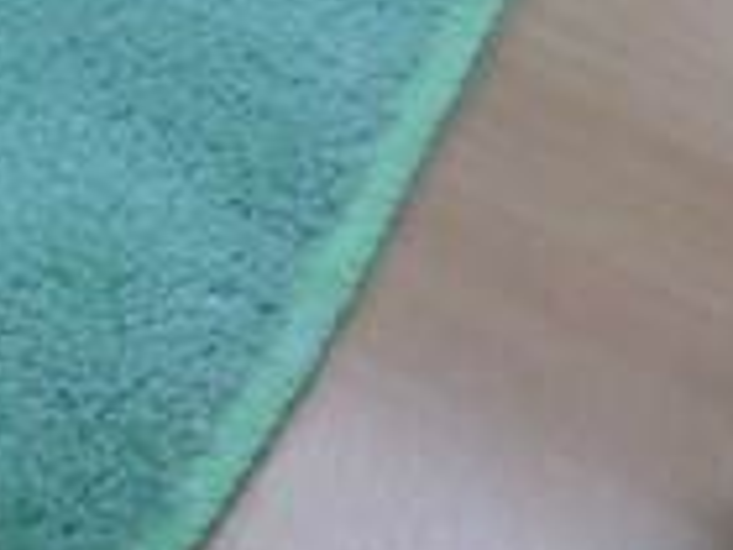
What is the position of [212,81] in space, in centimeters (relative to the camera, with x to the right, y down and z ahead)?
(-1.7, -2.1, 12.7)

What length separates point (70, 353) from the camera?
101 mm

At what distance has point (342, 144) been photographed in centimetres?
12.6

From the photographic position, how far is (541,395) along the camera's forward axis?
0.115 m

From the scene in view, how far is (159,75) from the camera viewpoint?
0.416 feet

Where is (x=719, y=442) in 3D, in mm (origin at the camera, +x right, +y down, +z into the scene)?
(35, 17, 115)

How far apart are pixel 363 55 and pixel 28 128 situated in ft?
0.124

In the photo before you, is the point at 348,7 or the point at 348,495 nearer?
the point at 348,495

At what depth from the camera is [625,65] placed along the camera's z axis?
13.5cm

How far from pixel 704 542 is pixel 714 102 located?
0.051 metres

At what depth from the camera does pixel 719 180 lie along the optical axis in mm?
129

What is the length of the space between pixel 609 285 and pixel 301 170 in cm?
3.5

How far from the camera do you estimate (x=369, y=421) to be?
11.2 cm

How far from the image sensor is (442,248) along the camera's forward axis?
12.1cm

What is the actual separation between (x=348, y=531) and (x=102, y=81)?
0.184ft

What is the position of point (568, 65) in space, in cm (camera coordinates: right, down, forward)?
(2.3, -2.3, 13.4)

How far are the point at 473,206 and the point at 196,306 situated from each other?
32 millimetres

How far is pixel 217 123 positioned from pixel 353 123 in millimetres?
15

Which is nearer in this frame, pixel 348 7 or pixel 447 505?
pixel 447 505

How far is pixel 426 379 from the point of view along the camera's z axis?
114mm
